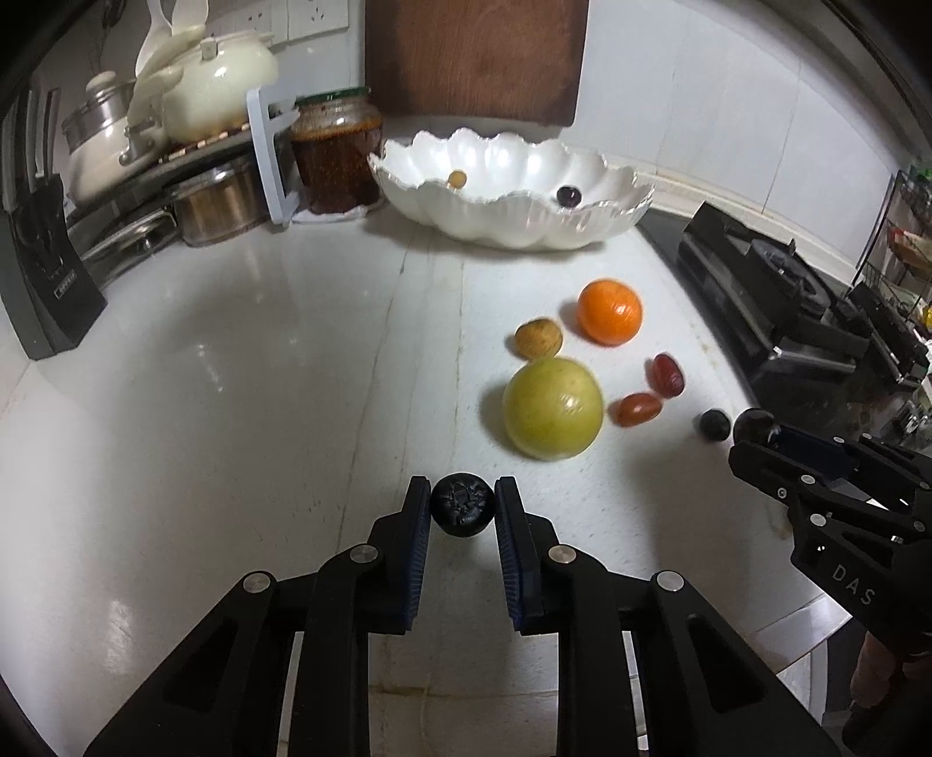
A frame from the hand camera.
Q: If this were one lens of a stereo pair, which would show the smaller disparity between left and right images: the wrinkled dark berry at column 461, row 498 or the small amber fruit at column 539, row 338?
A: the small amber fruit
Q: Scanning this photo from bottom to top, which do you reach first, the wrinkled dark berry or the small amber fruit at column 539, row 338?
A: the wrinkled dark berry
